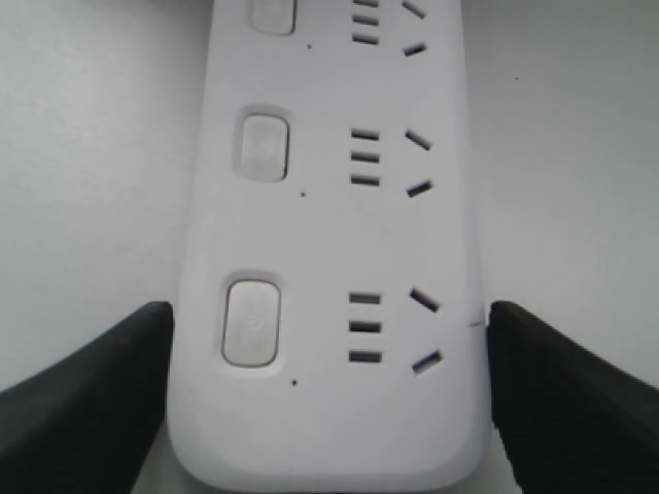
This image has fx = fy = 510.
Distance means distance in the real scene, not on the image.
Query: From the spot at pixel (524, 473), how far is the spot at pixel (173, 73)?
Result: 135 millimetres
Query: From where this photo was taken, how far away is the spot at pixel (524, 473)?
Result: 103 millimetres
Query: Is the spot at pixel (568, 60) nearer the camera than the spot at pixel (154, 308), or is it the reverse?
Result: the spot at pixel (154, 308)
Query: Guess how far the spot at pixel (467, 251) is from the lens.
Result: 124 millimetres
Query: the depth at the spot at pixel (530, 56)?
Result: 182 millimetres
